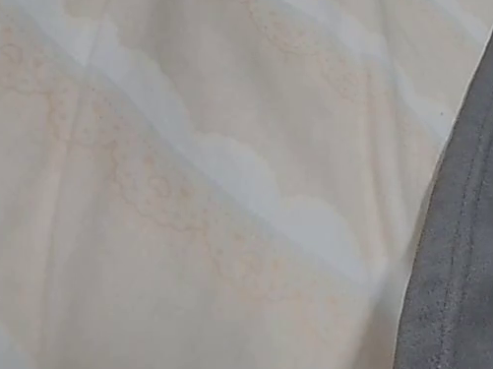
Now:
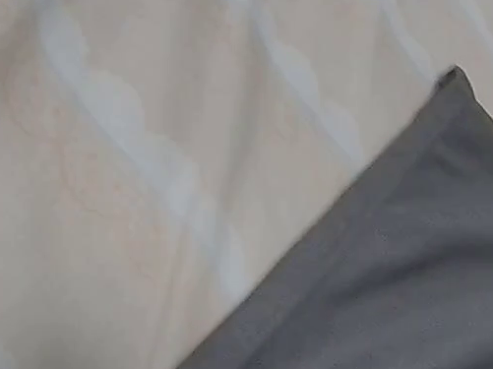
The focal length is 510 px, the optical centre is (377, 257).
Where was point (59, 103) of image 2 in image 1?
out of view
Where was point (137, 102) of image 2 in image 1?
out of view
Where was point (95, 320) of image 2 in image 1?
[318, 131]
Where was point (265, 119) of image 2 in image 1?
out of view
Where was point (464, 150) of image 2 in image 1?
out of view
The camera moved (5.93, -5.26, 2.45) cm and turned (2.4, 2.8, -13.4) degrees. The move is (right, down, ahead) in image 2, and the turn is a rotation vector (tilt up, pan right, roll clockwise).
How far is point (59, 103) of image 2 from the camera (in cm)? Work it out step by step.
Same point in image 1: out of view, so can't triangulate
Estimated depth ≈ 13.1 cm
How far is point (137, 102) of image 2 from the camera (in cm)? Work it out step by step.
Same point in image 1: out of view, so can't triangulate
Estimated depth ≈ 14.7 cm
